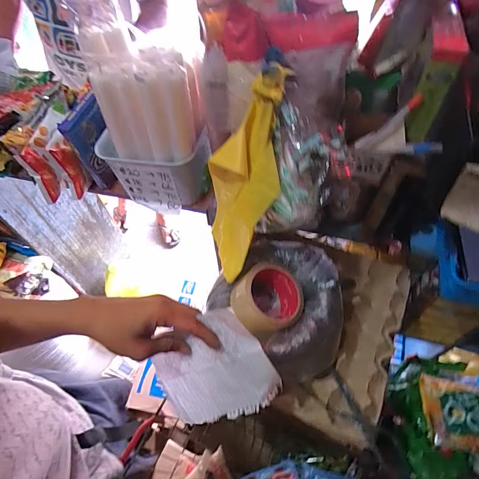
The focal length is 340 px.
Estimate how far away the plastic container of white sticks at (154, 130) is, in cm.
52.1
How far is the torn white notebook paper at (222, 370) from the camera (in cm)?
41.7
